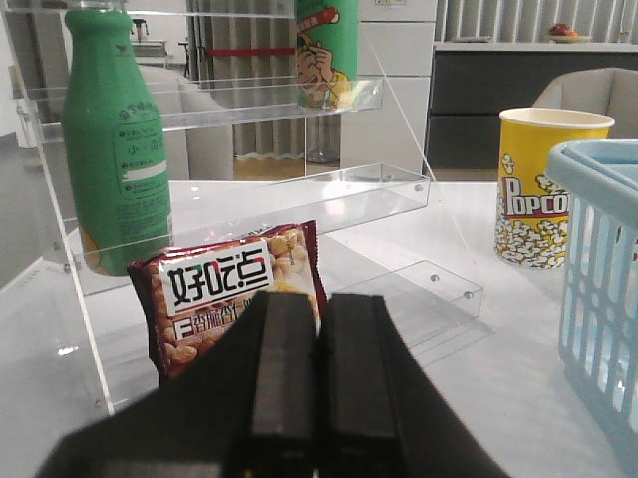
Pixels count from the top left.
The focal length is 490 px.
**Question:** What's the distance to the dark brown snack packet at [230, 289] from the camera position? Report lengths in centimeters. Format: JSON
**Answer:** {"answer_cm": 34.4}

**Question:** I'd like the distance from the camera to the green bottle at [115, 149]. Report lengths in centimeters. Format: JSON
**Answer:** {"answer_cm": 32.5}

**Question:** What is the distance between the camera and pixel [169, 369]? Report lengths in centimeters. Format: JSON
**Answer:** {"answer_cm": 32.4}

**Question:** Of the two, pixel [72, 340] and pixel [406, 459], which is closest to the camera? Format: JSON
**Answer:** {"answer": "pixel [406, 459]"}

